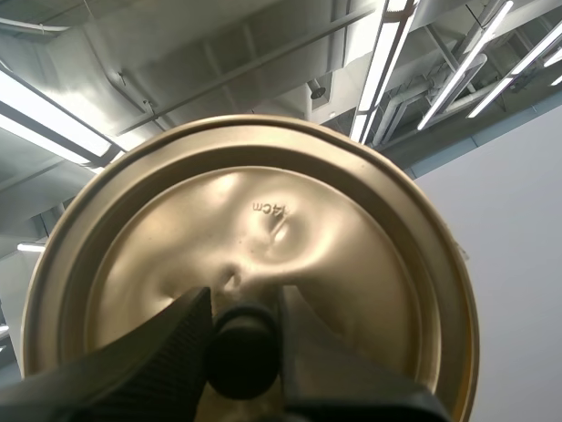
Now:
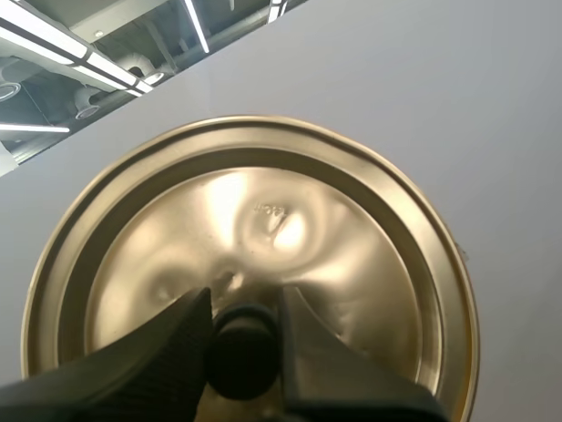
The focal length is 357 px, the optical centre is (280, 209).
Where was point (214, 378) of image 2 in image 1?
on the gripper
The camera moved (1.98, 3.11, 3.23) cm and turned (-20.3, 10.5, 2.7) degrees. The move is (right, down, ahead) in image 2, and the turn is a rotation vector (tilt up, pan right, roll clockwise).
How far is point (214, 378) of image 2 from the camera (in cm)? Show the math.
Same point in image 1: it moves with the camera, so can't triangulate
Depth by eye: about 11.3 cm
